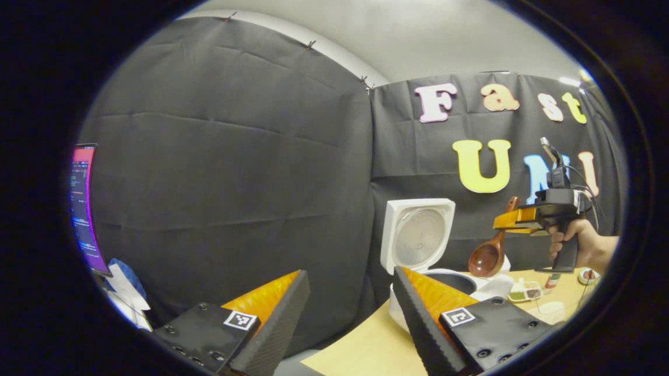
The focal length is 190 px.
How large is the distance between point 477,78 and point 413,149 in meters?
0.81

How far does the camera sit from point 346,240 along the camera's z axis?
1.04 meters

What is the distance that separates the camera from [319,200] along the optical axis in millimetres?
923

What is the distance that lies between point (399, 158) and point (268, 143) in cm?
80.0

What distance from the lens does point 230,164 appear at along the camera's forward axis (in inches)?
24.00

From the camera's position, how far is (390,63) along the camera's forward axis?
88.99 inches

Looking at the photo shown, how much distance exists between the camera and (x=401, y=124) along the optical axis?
1.14 meters

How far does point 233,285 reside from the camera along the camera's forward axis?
0.57 metres

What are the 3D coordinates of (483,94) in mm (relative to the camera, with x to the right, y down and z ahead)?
(936, -692, 751)

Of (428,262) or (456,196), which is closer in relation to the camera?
(428,262)

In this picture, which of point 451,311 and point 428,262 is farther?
point 428,262

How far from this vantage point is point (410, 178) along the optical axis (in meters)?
1.06

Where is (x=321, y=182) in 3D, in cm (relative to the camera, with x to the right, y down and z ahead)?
(-6.6, -3.0, 94.0)

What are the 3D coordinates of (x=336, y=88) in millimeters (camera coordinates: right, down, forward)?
(0, -728, 1040)

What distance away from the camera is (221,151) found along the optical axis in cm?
57.9

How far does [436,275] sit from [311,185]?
69.8cm

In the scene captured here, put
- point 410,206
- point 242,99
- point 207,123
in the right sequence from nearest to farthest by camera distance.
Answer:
1. point 410,206
2. point 207,123
3. point 242,99

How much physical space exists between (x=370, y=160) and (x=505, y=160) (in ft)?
2.91

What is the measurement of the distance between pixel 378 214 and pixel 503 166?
853 millimetres

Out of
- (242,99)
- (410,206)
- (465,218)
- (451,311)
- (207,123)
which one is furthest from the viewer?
(465,218)

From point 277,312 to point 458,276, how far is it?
619 mm

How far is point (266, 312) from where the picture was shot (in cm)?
7.8

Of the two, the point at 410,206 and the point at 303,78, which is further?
the point at 303,78
